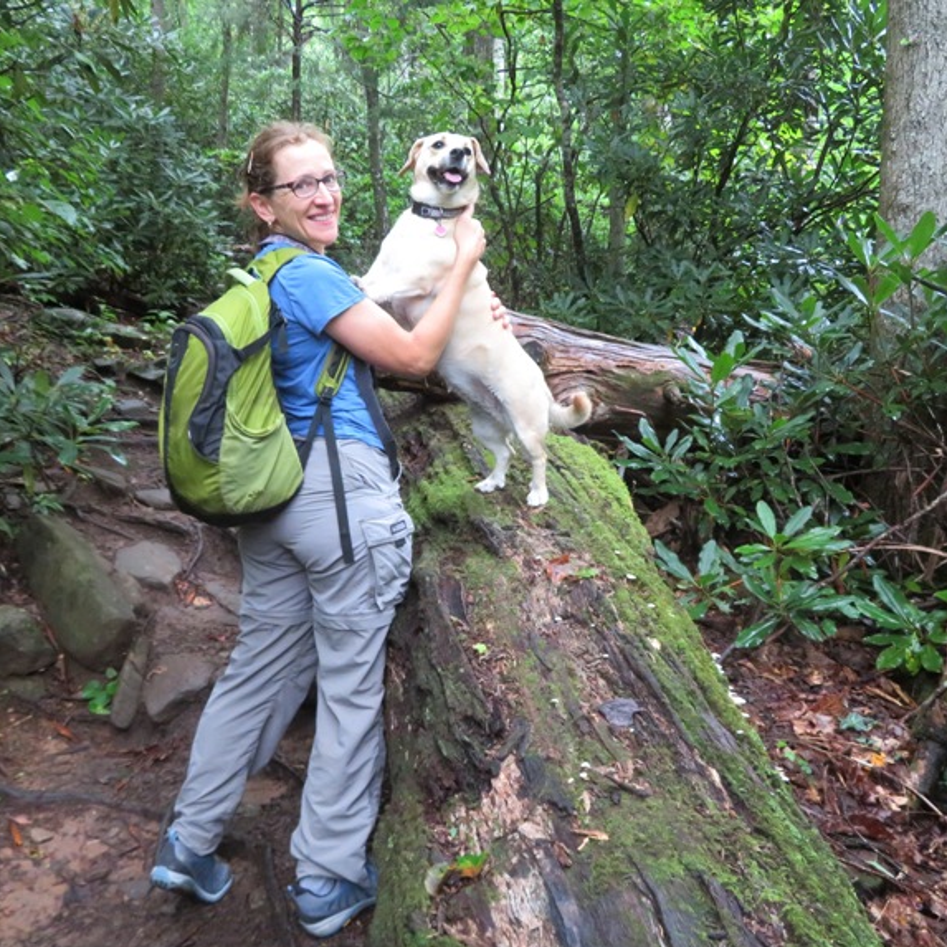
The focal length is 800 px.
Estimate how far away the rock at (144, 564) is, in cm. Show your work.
Edge pixels: (115, 564), (182, 564)
Real size ≈ 37.7 cm
Apparent size = 182 - 115 = 67 px
Distance from the camera = focal length × real size / apparent size = 800 × 37.7 / 67 = 450.1 cm
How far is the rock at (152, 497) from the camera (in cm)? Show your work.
Edge pixels: (136, 500), (171, 497)
Real size ≈ 21.7 cm
Apparent size = √((171 - 136)² + (500 - 497)²) = 35 px
Distance from the camera = focal length × real size / apparent size = 800 × 21.7 / 35 = 496.0 cm
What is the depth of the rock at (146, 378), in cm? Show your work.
Edge pixels: (129, 368), (163, 383)
Real size ≈ 29.8 cm
Apparent size = √((163 - 129)² + (383 - 368)²) = 37 px
Distance from the camera = focal length × real size / apparent size = 800 × 29.8 / 37 = 644.3 cm
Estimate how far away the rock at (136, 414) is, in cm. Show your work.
Edge pixels: (115, 403), (158, 420)
Real size ≈ 33.3 cm
Apparent size = √((158 - 115)² + (420 - 403)²) = 46 px
Distance from the camera = focal length × real size / apparent size = 800 × 33.3 / 46 = 579.1 cm
